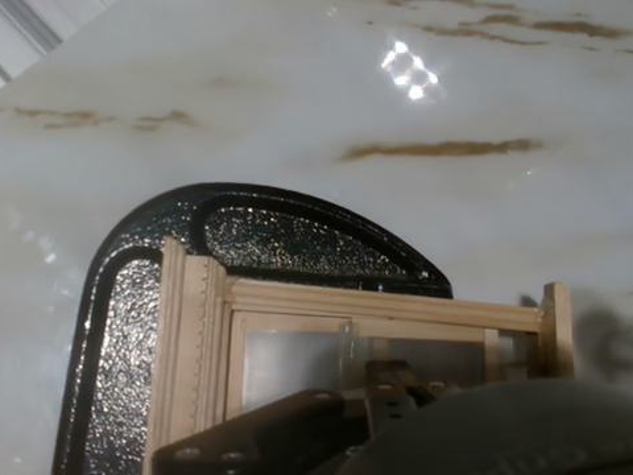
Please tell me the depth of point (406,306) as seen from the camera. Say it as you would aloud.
Twenty-two centimetres
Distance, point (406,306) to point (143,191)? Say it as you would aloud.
Eleven centimetres
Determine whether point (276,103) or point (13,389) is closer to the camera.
Point (13,389)
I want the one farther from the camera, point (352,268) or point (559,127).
Point (559,127)
